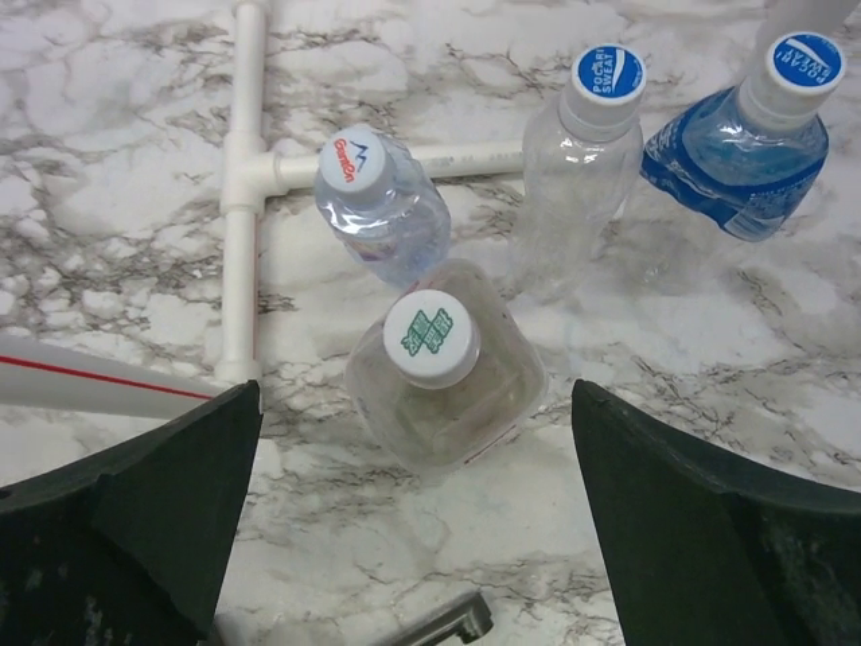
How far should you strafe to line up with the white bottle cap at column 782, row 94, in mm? 143 millimeters to the right
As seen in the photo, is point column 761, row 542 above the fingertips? no
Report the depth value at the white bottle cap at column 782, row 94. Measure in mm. roughly 204 millimeters
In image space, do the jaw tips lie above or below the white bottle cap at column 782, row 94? below
